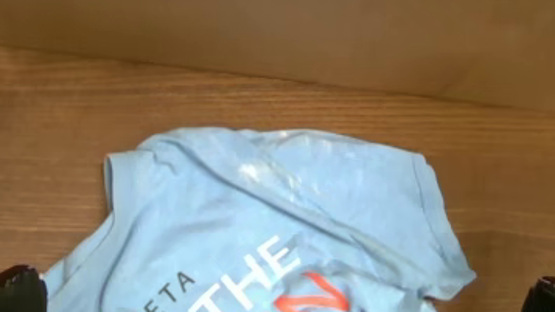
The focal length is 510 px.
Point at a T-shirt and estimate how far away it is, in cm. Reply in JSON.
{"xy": [266, 260], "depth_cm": 42.6}
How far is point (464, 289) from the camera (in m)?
0.475
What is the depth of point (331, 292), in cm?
42.4
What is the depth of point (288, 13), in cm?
42.2
